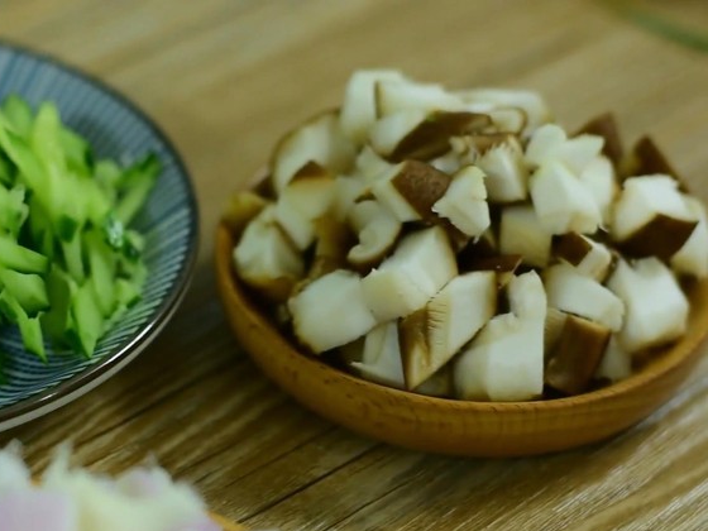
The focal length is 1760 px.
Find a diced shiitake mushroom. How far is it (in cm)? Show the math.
Pixel: (507, 349)
Edge pixels: (483, 400), (539, 277)
Apparent span = sqrt((539 - 483)**2 + (400 - 277)**2) = 135 px
Real span ~ 2.4 cm
Depth = focal length * real span / apparent span = 1760 * 2.4 / 135 = 31.3 cm
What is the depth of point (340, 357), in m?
0.322
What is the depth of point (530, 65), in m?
0.454
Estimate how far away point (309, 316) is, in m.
0.318
